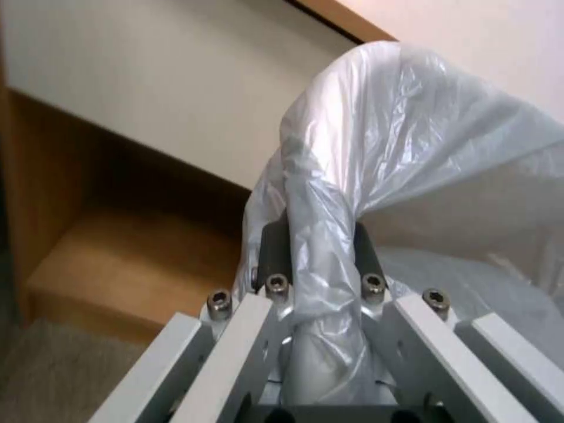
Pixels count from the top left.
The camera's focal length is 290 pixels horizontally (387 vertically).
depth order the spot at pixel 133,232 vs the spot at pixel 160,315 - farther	the spot at pixel 133,232
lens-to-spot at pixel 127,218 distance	19 inches
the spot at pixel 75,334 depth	16 inches
